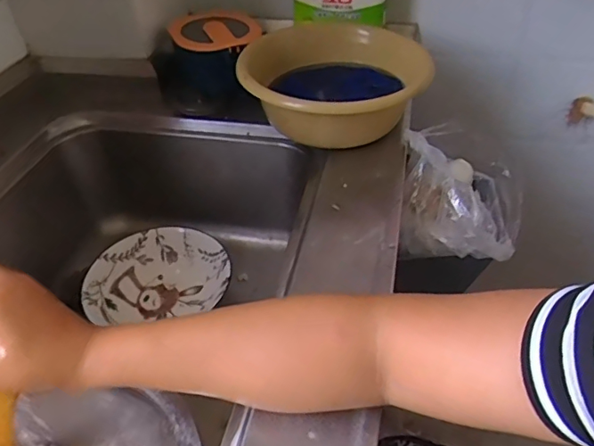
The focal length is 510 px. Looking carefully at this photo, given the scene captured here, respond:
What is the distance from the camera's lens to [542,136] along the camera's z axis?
0.896 m

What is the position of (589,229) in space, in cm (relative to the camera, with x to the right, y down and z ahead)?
(57.9, 1.3, 100.1)

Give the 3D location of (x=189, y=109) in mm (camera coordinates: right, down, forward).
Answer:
(-156, -164, 732)

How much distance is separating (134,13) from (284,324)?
56.3 centimetres

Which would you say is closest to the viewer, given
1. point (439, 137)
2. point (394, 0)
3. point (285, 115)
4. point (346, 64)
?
point (285, 115)

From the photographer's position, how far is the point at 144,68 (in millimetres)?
754

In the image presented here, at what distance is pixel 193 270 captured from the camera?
757 mm

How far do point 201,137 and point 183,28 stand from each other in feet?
0.577

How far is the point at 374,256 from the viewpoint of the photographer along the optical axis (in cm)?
51.3

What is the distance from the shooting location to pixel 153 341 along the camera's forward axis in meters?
0.374

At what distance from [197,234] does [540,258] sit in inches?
28.54

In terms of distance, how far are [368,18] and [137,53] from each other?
34.7 cm

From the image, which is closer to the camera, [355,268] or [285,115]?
[355,268]

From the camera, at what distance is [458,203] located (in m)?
0.507

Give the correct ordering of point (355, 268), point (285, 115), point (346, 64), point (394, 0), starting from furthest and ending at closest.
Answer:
point (394, 0) → point (346, 64) → point (285, 115) → point (355, 268)

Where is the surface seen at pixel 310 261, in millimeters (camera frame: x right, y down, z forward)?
(14, 40, 521)

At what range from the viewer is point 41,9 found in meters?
0.740

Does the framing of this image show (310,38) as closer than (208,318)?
No

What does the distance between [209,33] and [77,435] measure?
55.2cm

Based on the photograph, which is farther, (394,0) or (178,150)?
(394,0)

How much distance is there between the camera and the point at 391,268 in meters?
0.500

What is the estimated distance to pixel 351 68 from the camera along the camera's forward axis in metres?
0.753

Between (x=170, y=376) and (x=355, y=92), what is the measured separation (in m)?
0.472
